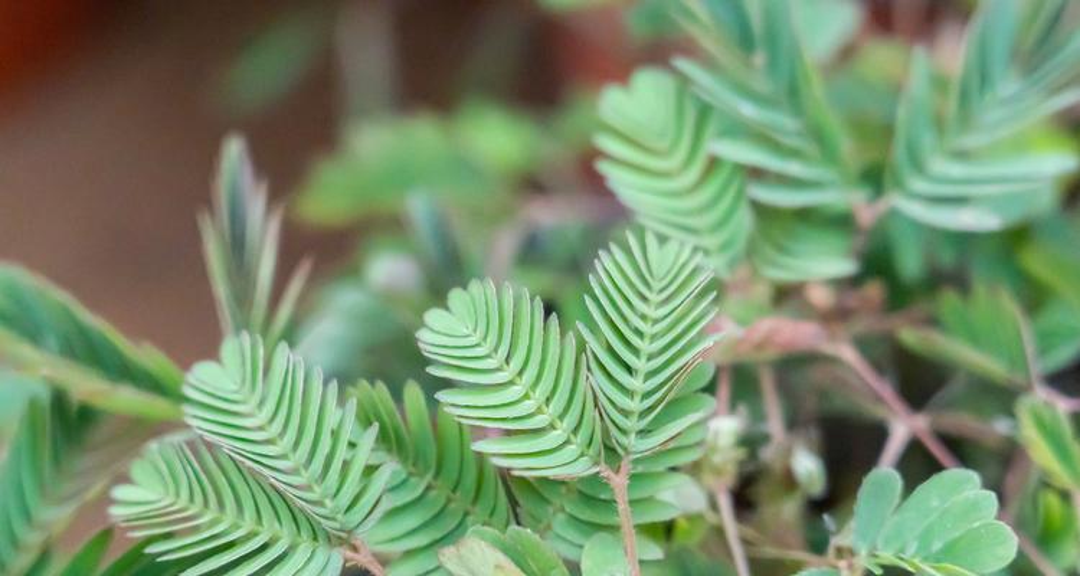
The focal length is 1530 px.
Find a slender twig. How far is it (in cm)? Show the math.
Location: (892, 401)
Edge pixels: (834, 343), (956, 465)
Size in the image = √((956 - 834)² + (465 - 343)²) = 173 px
Physical size ≈ 3.0 cm
Distance = focal length × physical size / size in the image = 1530 × 3.0 / 173 = 26.5 cm
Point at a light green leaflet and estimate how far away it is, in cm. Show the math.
Location: (648, 340)
Edge pixels: (640, 455), (651, 234)
Size in the image = √((651 - 640)² + (455 - 234)²) = 221 px
Physical size ≈ 3.1 cm
Distance = focal length × physical size / size in the image = 1530 × 3.1 / 221 = 21.5 cm
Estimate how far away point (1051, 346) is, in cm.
27.8
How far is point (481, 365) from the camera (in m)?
0.209
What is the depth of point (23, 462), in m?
0.246
